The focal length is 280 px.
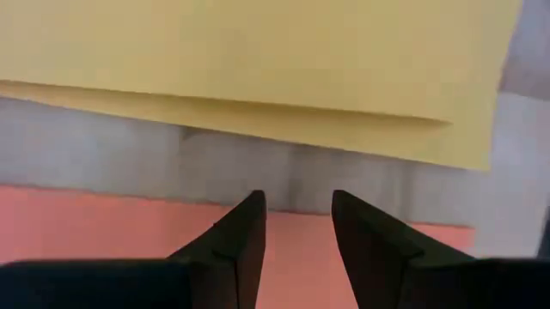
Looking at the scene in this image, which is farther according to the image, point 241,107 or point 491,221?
point 491,221

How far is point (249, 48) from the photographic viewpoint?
0.103m

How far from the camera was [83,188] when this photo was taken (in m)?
0.099

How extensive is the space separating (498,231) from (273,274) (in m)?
0.117

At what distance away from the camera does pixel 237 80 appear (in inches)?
4.07

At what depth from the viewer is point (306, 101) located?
107 mm

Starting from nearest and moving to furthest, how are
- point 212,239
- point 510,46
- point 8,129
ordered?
point 212,239
point 8,129
point 510,46

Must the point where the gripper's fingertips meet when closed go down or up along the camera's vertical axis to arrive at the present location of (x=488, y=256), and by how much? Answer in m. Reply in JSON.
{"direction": "down", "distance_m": 0.032}

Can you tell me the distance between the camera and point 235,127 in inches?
4.20

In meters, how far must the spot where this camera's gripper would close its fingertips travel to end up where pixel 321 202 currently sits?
0.013

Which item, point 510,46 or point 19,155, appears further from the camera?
point 510,46

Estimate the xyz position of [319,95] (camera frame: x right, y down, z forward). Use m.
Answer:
(0.016, -0.024, 0.108)

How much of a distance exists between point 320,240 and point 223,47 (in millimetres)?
88

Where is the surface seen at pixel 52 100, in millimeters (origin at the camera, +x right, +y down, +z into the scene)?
(-77, -19, 94)

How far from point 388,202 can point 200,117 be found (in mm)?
89

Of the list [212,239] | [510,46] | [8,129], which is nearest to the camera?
[212,239]

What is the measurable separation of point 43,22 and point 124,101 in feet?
0.110

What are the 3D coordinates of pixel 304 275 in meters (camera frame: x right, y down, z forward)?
(0.012, 0.052, 0.122)

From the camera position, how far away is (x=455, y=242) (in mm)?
136

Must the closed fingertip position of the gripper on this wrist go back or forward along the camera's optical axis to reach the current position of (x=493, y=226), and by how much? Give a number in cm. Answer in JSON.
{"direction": "forward", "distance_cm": 2.9}

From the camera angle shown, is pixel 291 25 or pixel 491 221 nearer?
pixel 291 25

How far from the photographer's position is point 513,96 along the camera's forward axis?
13.0 cm

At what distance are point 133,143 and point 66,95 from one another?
0.087 ft

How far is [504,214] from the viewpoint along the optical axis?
139 millimetres

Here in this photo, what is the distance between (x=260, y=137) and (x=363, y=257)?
0.057m

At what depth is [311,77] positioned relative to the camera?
0.350 ft

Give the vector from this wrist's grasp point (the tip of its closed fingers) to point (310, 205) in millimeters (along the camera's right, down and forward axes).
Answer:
(4, 1, 9)
